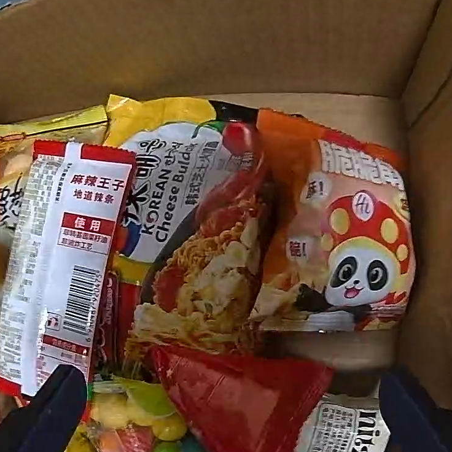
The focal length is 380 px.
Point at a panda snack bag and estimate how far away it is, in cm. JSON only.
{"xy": [338, 268], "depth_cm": 13.6}
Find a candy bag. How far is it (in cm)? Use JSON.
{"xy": [245, 407], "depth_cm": 12.9}
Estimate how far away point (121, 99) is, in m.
0.197
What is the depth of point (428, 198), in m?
0.148
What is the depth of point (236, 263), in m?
0.160
